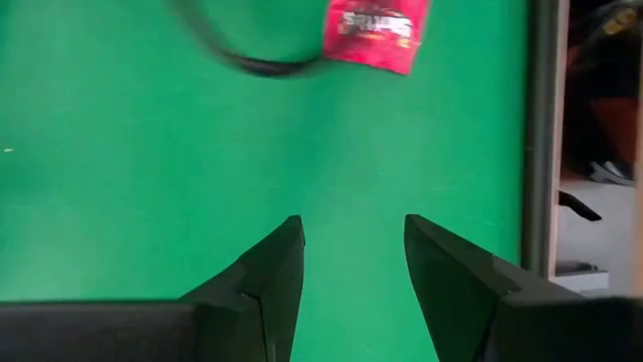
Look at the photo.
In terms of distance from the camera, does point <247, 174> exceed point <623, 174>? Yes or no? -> No.
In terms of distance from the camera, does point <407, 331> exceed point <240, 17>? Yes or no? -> Yes.
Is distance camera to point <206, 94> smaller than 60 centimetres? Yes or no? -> Yes.
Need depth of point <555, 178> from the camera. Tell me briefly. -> Looks like 30.3 centimetres.
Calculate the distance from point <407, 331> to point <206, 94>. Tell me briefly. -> Estimated: 30.6 centimetres.
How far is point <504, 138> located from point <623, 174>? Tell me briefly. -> Straight line: 65.9 centimetres.
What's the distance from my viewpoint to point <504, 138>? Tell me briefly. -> I'd say 30.9 centimetres.
